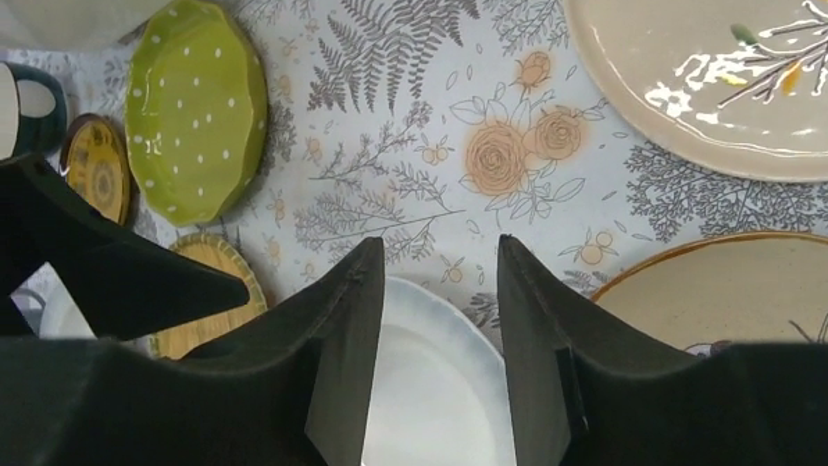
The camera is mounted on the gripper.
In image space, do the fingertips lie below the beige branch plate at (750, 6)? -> yes
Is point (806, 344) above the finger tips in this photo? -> no
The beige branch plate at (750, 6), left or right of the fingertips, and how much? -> 14 centimeters right
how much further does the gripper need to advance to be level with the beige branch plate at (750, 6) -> about 13 centimeters
